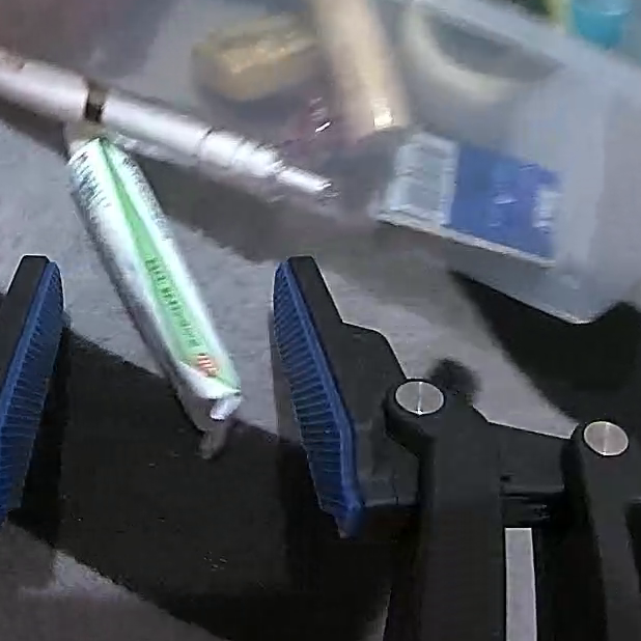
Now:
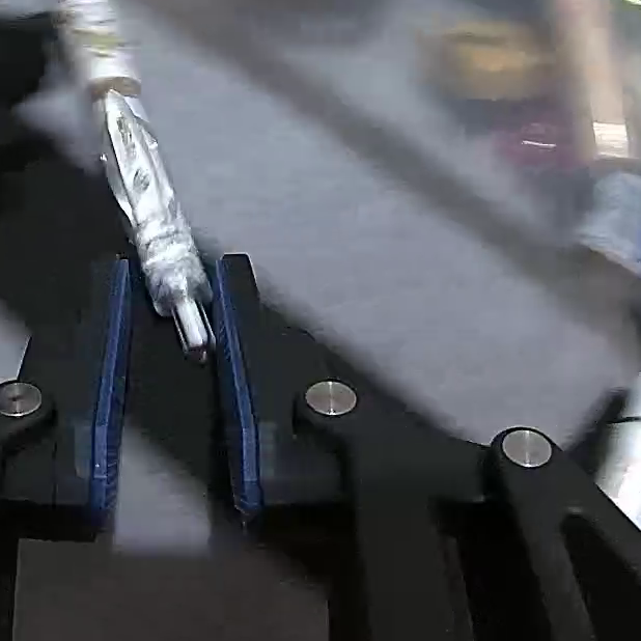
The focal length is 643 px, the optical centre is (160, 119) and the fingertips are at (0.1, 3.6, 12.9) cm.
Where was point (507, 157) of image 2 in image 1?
[290, 145]
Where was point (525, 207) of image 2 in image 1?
[318, 191]
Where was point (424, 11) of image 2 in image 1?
[198, 17]
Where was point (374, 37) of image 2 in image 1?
[146, 53]
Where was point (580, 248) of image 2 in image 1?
[379, 224]
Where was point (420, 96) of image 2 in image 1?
[202, 100]
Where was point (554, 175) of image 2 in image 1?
[339, 157]
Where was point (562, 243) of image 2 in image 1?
[361, 221]
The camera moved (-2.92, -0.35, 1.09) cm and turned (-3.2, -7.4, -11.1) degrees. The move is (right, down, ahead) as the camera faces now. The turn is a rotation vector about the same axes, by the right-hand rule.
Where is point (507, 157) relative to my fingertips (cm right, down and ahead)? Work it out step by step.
Match in image 1: (290, 145)
Lens distortion: too large to triangulate
Depth ≈ 11.9 cm
Right of the camera ≈ 7.2 cm
Down from the camera ≈ 0.8 cm
Offset = (right, down, depth) - fingertips = (7.2, 0.8, 11.9) - (0.1, 3.6, 12.9) = (7.1, -2.8, -1.0) cm
Would the fingertips close on that exact spot? no
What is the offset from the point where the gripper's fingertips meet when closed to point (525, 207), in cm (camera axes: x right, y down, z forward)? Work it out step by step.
Match in image 1: (318, 191)
Lens distortion: too large to triangulate
Depth ≈ 12.4 cm
Right of the camera ≈ 8.0 cm
Down from the camera ≈ 2.0 cm
Offset = (right, down, depth) - fingertips = (8.0, 2.0, 12.4) - (0.1, 3.6, 12.9) = (7.9, -1.6, -0.5) cm
Would the fingertips close on that exact spot? no
